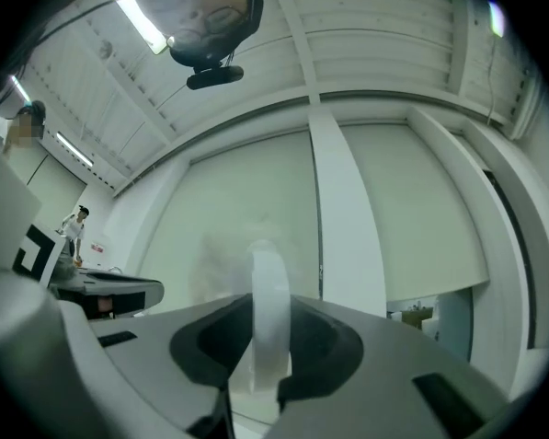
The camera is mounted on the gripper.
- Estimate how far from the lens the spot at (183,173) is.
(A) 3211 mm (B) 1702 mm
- B
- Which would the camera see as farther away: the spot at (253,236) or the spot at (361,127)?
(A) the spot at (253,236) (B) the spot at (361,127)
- B
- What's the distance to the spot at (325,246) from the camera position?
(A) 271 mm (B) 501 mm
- B
